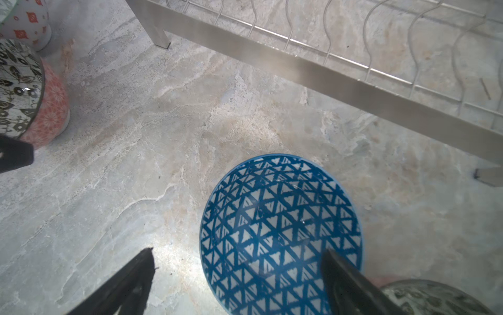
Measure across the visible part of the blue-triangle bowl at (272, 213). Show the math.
True span ≈ 11.7 cm
Opposite edges: (199, 234), (361, 234)
Span in pixels = 361 − 199 = 162 px
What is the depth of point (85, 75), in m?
0.23
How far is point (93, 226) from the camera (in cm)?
19.9
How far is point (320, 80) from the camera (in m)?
0.14
